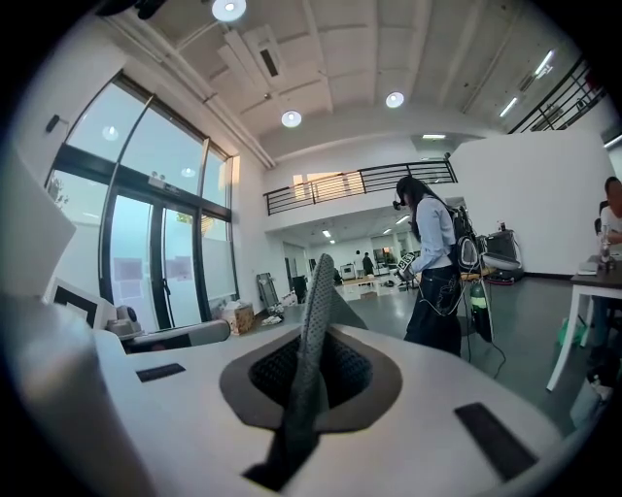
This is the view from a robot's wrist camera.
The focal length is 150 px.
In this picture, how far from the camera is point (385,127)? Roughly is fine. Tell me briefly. About 3.4 m from the camera.
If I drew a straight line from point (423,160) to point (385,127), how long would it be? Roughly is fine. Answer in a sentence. It's about 1.5 m.
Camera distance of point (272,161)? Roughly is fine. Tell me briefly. Close to 4.2 m.
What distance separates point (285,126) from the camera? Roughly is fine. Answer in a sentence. I'd say 3.9 m.
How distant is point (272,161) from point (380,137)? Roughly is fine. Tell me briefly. Just about 3.5 m.
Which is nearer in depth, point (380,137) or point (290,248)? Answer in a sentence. Point (380,137) is closer.
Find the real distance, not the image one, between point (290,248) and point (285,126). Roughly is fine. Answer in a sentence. It comes to 4.3 m.
